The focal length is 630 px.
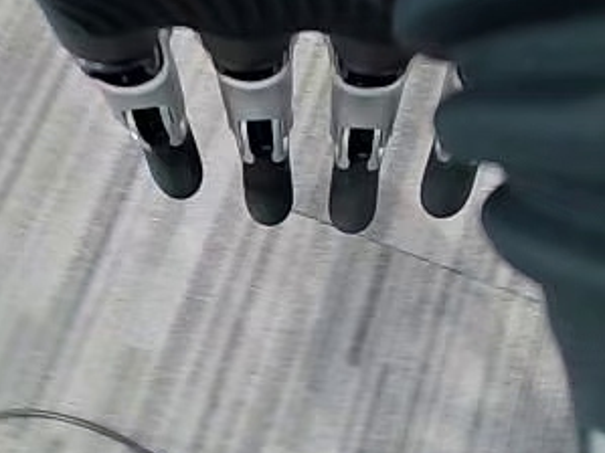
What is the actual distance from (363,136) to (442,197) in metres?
0.028

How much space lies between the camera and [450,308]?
564 millimetres

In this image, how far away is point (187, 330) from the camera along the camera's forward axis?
530 mm

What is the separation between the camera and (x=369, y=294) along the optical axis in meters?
0.560

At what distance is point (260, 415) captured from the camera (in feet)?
1.678

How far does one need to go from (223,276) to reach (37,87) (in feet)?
0.769

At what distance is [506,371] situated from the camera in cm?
54.9

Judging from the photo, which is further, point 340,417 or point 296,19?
point 340,417

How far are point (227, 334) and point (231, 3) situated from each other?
1.531ft

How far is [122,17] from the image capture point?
0.296 feet

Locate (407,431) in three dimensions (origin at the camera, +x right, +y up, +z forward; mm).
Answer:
(90, -177, 520)

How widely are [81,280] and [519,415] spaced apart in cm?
39.7

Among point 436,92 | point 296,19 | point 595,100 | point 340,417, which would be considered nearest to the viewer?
point 595,100

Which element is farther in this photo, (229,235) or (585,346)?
(229,235)

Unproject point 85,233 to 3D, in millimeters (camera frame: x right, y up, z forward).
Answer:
(-184, -8, 550)

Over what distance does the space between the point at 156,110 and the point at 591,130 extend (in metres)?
0.106

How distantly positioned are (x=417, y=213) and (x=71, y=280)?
0.312 m

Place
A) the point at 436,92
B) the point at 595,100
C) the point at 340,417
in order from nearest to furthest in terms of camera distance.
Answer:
1. the point at 595,100
2. the point at 340,417
3. the point at 436,92

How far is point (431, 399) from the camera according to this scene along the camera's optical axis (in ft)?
1.746

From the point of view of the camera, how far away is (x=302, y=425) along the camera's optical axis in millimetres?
512

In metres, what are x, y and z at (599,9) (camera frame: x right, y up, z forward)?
(0.022, 0.016, 0.048)

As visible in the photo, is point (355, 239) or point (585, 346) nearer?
point (585, 346)

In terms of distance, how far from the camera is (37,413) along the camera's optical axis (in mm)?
495
